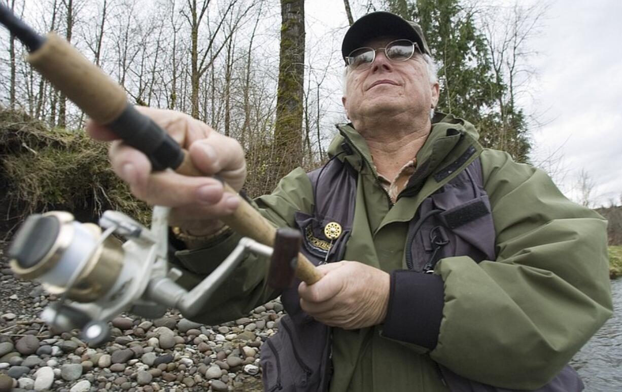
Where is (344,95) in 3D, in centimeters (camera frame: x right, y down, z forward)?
(21, -62, 262)

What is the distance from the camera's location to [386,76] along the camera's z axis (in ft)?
7.47

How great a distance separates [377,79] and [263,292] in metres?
1.28

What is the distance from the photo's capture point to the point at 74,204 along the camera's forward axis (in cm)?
570

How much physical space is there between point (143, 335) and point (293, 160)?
14.4ft

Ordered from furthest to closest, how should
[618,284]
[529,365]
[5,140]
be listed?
[618,284], [5,140], [529,365]

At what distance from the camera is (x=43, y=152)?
17.7ft

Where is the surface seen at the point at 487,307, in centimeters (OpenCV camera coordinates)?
(62, 39, 147)

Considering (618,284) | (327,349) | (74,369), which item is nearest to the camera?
(327,349)

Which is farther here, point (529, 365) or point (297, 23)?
point (297, 23)

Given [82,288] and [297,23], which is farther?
[297,23]

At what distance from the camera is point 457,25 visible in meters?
17.9

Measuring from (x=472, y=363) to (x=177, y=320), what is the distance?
3860 millimetres

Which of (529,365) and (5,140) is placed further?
(5,140)

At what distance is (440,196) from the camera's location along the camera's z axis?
73.0 inches

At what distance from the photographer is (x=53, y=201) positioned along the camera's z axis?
541 cm

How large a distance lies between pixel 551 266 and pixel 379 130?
3.60ft

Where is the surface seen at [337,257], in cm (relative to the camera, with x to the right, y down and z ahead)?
(12, 27, 186)

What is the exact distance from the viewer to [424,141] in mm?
2287

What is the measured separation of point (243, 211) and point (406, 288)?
0.73m

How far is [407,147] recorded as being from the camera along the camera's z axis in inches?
89.7

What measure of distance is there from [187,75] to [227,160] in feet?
40.1

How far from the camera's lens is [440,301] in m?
1.54
